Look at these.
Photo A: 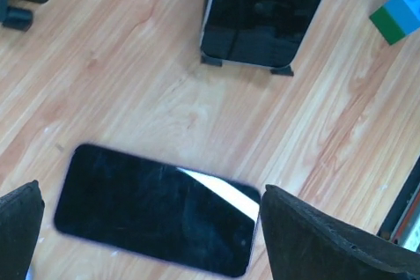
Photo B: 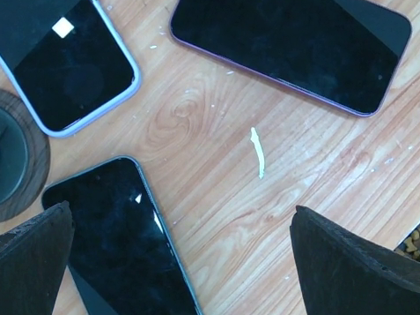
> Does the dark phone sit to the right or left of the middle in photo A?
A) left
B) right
A
